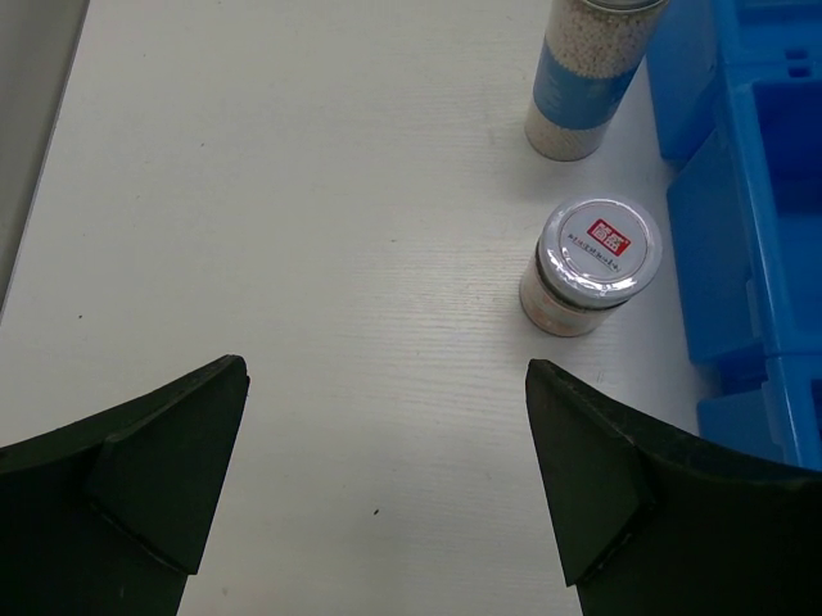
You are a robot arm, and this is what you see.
Could you work out how far sideways the hand has to go to line up with the cylinder at column 595, row 44? Right by 10.8 cm
whats the distance to the blue bin at column 707, row 37 from the gripper fingers 28.5 cm
Tell me whether the jaws would still fall short of the cylinder at column 595, row 44 once pushed 8 cm along their axis. Yes
